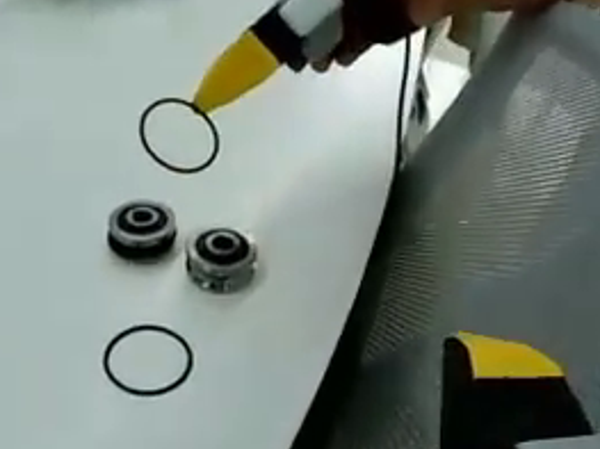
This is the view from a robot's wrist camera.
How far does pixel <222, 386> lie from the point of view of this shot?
0.229 m
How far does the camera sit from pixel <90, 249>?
0.285 m
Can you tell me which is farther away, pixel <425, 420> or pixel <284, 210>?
pixel <284, 210>
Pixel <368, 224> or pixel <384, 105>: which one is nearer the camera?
pixel <368, 224>
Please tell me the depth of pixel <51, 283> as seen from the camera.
0.258 m
